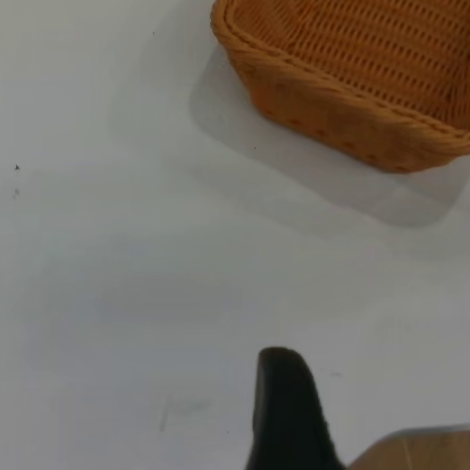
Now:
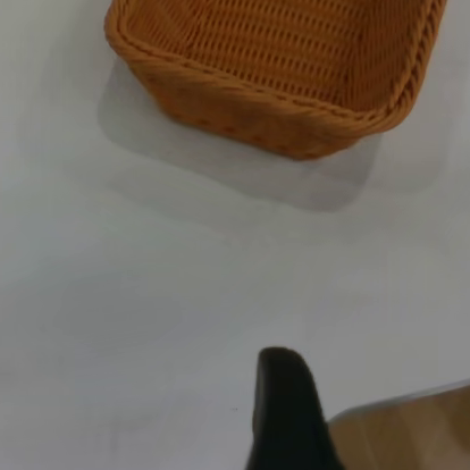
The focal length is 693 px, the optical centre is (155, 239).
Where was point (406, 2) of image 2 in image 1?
out of view
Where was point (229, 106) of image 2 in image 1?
[325, 107]
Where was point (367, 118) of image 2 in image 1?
[467, 137]
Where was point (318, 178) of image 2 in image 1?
[405, 194]
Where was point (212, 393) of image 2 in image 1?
hidden
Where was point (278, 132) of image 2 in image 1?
[371, 140]
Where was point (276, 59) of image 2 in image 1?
[378, 68]
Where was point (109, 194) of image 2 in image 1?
[190, 182]
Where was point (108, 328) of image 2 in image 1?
[171, 312]
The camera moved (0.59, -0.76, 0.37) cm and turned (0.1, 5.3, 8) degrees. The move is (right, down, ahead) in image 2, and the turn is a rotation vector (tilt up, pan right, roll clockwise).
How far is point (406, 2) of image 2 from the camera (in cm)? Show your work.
Match in image 1: out of view, so can't triangulate
Estimated depth ≈ 42.7 cm
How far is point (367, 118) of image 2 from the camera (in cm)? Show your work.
Match in image 1: (467, 137)
Lens distortion: small
With the camera's turn undone = (467, 137) rotated by (-0.1, -5.3, -8) degrees = (377, 105)
Shift in y = 105 − 118 = -13 px
Pixels from centre = 105 − 239 = -134 px
Depth = (focal length × move down − pixels from centre × move ahead) / shift = (693 × (-0.76) − (-134) × 0.37) / (-13) = (-526.68 − (-49.58)) / (-13) = -477.1 / (-13) = 36.7 cm
